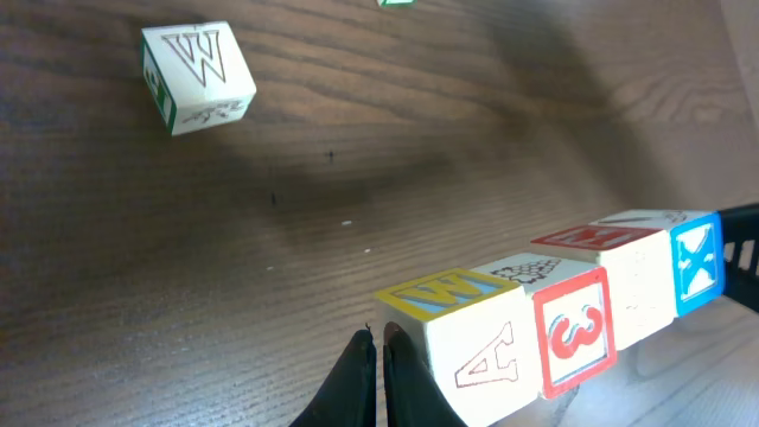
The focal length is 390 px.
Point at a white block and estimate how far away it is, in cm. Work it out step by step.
Position in the image: (196, 72)
Edges: (148, 84), (244, 61)
Apparent size = √((244 − 148)² + (84 − 61)²) = 99 px
Real size ≈ 3.8 cm
Depth = focal length × real size / apparent size = 390 × 3.8 / 99 = 15.0 cm
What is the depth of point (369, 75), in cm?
21.7
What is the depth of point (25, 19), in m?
0.14
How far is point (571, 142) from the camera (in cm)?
31.8
